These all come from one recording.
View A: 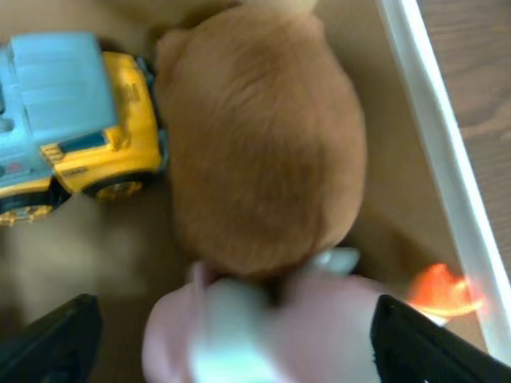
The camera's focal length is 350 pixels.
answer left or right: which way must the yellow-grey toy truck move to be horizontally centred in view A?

Right

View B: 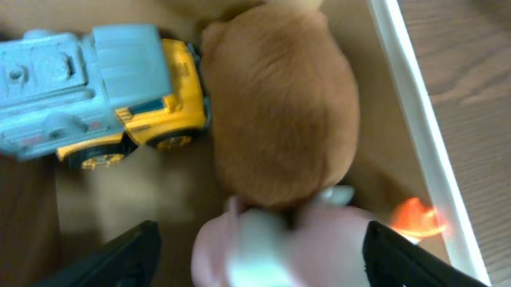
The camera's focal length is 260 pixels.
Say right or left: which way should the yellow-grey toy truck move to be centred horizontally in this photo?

Right

